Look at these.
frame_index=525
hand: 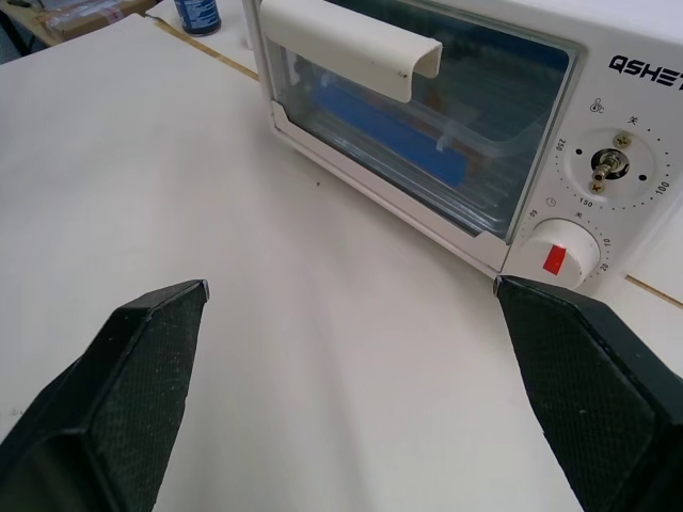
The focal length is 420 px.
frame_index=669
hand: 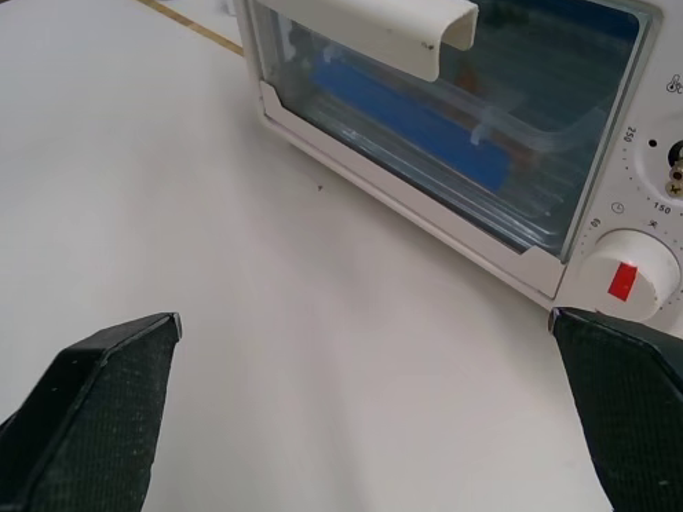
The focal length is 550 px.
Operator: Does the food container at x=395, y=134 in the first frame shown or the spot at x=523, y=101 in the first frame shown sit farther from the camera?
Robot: The food container at x=395, y=134 in the first frame shown sits farther back.
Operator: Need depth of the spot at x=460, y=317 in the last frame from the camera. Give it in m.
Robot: Somewhere near 0.319m.
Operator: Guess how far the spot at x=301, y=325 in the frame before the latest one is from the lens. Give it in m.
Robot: It's about 0.309m away.
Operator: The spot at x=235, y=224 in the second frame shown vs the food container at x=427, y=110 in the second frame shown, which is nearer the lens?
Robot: The food container at x=427, y=110 in the second frame shown sits closer.
